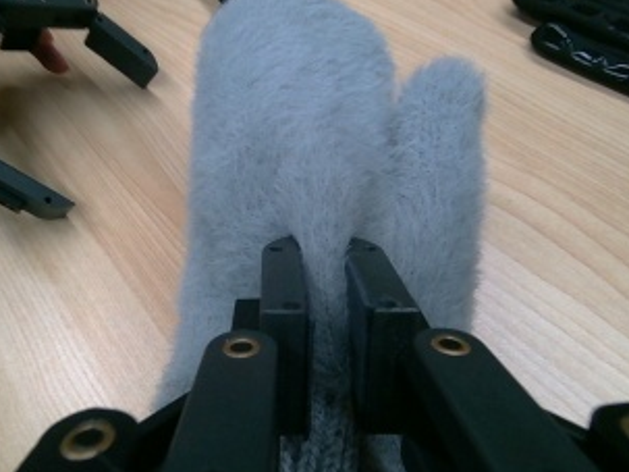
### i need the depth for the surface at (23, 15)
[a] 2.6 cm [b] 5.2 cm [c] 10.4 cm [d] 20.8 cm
[d] 20.8 cm

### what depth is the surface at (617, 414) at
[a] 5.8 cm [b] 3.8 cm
[a] 5.8 cm

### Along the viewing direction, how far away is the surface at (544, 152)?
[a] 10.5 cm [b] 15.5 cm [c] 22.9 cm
[c] 22.9 cm

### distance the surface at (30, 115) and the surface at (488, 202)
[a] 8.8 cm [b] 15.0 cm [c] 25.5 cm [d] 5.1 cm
[c] 25.5 cm

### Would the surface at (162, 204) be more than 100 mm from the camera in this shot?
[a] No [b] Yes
[b] Yes

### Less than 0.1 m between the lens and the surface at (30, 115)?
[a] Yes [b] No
[b] No

